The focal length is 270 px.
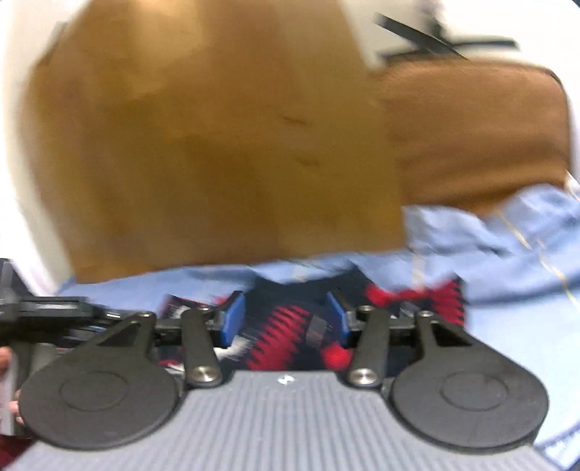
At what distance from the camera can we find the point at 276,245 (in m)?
0.366

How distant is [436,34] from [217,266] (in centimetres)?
42.2

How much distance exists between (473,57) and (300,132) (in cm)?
24.6

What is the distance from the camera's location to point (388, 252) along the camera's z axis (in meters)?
0.325

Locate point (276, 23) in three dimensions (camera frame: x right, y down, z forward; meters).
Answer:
(-0.023, -0.263, 0.241)

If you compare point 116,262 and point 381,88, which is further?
point 116,262

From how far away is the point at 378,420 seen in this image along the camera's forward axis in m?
0.046

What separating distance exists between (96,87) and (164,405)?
474 mm

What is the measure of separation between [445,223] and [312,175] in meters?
0.165

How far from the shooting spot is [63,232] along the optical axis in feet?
1.425

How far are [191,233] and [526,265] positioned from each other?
0.414 m

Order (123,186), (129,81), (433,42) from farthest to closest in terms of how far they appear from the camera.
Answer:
(123,186) → (129,81) → (433,42)

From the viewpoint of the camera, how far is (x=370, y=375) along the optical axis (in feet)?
0.197

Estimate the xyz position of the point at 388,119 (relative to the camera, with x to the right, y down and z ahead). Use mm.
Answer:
(105, -142, 273)

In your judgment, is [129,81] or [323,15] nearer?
[323,15]

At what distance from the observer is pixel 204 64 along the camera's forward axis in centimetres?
27.2

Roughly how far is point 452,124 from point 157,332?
1.108 feet

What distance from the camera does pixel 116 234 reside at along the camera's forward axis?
0.410 meters

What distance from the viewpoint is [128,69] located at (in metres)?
0.276

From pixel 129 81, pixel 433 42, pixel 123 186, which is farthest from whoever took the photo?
pixel 123 186

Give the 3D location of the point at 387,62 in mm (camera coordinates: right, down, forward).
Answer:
(104, -207, 245)

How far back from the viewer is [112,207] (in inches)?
15.17

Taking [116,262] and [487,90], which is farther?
[116,262]
